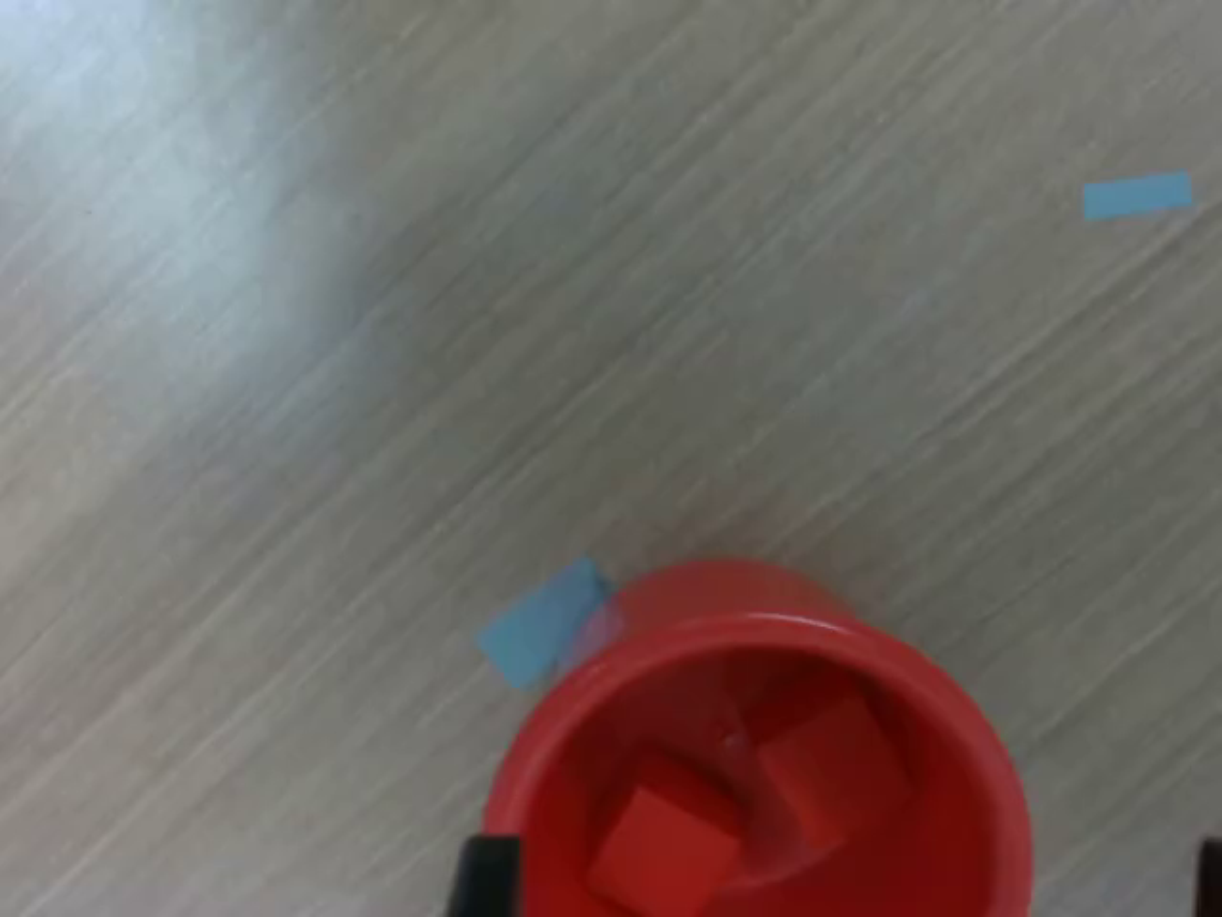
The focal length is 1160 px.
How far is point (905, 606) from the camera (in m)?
0.27
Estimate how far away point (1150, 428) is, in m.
0.26
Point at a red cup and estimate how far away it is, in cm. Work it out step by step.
Position in the image: (711, 631)
Edges: (518, 738), (997, 738)
Span in pixels = 997 - 518 = 479 px
True span ≈ 8.1 cm
Distance = focal length · true span / span in pixels = 1160 · 8.1 / 479 = 19.6 cm
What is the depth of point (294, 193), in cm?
25.7
